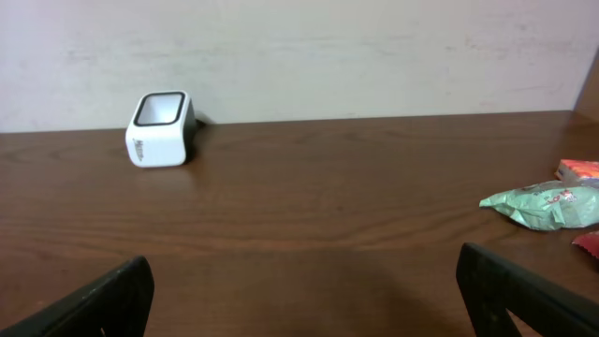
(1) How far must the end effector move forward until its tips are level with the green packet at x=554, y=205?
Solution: 7.6 in
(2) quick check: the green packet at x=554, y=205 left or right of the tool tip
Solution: right
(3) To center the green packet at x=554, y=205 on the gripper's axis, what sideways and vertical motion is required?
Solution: right: 10.3 in and down: 3.6 in
